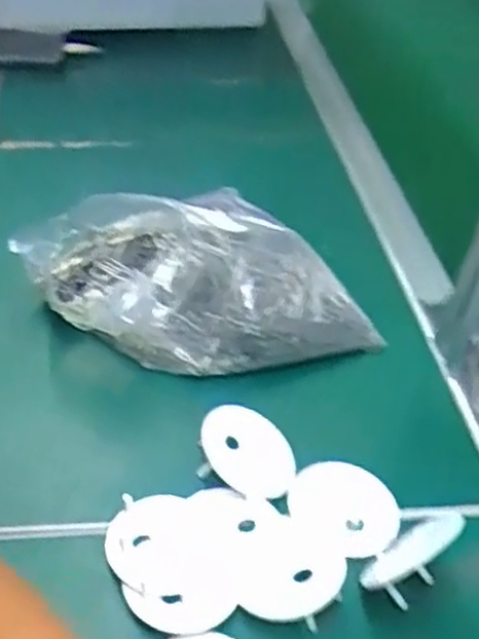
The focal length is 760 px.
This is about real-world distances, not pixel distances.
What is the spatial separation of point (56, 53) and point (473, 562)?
64.6 cm

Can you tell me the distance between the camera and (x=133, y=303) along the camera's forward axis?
49.2 centimetres

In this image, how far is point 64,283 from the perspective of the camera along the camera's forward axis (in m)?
0.551

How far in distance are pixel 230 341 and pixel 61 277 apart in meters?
0.139

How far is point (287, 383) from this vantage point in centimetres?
53.7

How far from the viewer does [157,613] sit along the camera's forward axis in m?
0.395

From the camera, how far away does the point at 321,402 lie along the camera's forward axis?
1.720 feet

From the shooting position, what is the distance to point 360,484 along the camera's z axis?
18.81 inches

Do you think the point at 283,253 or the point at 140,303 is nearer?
the point at 140,303

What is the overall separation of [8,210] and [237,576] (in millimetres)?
401

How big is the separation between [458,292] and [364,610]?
25.0cm

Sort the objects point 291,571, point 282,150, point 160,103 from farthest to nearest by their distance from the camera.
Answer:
point 160,103 → point 282,150 → point 291,571

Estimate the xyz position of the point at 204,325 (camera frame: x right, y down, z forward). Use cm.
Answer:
(-2.5, 0.4, 52.4)

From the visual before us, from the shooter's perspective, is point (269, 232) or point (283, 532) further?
point (269, 232)

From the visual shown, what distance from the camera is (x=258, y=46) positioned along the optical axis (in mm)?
855

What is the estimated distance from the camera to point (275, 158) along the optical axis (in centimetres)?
76.7

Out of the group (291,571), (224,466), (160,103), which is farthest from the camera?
(160,103)

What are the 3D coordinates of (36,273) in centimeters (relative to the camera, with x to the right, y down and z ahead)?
(-15.1, -3.4, 55.5)

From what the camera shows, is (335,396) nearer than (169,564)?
No

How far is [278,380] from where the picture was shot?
53.7 cm

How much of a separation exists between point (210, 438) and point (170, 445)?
0.105 feet

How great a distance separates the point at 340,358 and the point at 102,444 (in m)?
0.183

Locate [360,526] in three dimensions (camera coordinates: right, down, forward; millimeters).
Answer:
(71, 123, 459)
